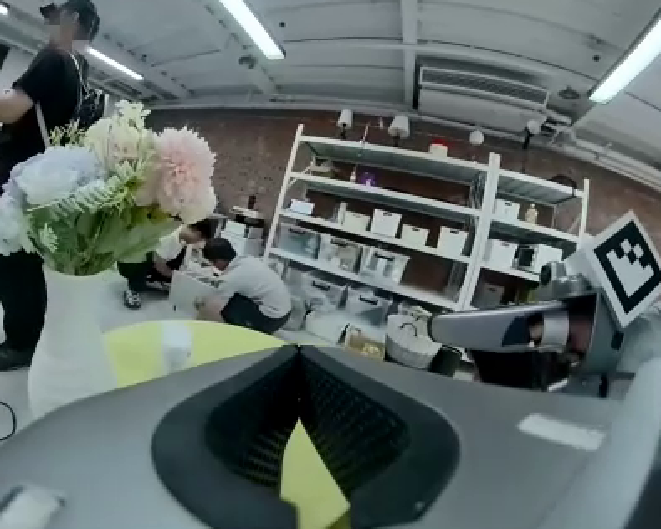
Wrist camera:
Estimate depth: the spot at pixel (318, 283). ~2.46 m
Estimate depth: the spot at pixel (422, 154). ~2.19 m
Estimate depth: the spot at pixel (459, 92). ~2.09 m
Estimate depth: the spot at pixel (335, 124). ~3.06 m
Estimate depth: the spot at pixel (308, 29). ~1.93 m
